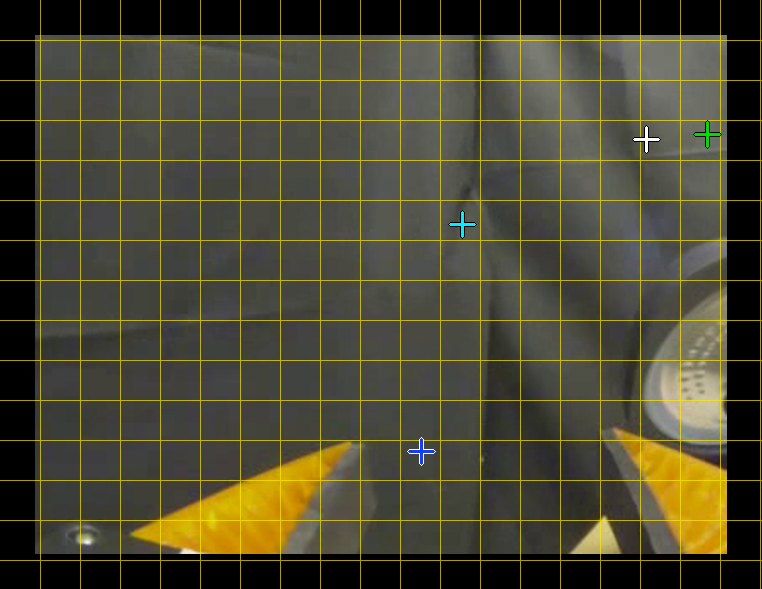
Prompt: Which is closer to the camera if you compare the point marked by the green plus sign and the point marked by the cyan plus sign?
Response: point marked by the green plus sign

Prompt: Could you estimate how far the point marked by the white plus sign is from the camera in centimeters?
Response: 84.2

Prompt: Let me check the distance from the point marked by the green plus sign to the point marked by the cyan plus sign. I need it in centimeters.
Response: 50.0

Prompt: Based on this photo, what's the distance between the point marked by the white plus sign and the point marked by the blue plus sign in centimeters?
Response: 76.2

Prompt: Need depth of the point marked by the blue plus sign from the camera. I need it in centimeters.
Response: 96.7

